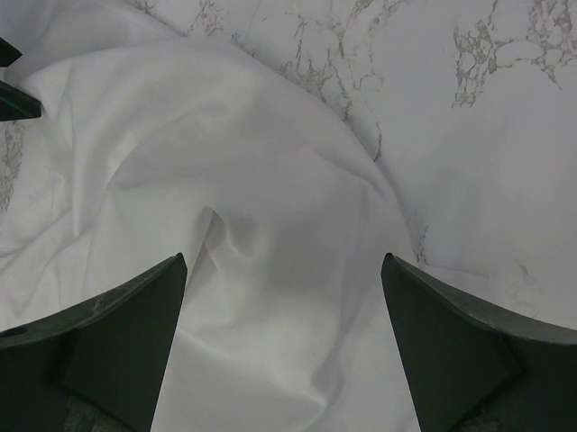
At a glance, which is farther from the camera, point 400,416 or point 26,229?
point 26,229

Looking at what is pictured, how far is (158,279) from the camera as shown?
12.0 cm

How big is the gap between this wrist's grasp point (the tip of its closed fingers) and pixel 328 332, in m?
0.10

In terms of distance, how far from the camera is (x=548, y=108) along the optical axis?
20.0 centimetres

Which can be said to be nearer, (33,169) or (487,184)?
(487,184)

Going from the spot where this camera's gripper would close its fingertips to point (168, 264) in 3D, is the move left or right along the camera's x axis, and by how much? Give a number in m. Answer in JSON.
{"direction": "left", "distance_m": 0.044}

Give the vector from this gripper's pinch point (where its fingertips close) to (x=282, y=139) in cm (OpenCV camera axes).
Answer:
(-0.1, -7.0, 7.5)

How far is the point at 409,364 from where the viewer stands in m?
0.12

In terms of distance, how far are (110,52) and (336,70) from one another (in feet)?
0.58

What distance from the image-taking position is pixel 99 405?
0.272 feet

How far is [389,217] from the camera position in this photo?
22.2cm

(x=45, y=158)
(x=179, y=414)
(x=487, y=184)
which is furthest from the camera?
(x=45, y=158)

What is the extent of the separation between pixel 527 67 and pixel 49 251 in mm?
366

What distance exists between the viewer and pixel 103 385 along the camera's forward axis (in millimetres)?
85

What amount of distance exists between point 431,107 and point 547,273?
11.8cm

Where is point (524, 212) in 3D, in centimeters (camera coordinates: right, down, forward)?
(13.8, -0.2, 20.2)

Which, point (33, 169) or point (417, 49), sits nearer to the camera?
point (417, 49)

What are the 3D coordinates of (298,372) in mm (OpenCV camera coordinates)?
(8, 104, 235)

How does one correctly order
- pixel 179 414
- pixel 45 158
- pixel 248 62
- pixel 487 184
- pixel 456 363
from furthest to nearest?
pixel 45 158 > pixel 179 414 > pixel 248 62 > pixel 487 184 > pixel 456 363

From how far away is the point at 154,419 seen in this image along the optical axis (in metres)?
0.27

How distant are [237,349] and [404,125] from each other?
187mm

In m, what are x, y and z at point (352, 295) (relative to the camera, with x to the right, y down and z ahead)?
(0.042, 0.051, 0.227)

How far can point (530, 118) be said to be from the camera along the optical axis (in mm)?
202

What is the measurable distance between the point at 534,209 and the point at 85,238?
298mm

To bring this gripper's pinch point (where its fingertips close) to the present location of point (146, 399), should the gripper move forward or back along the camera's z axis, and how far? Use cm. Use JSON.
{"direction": "back", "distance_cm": 3.9}

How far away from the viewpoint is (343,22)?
0.23 metres

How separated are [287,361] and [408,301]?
141mm
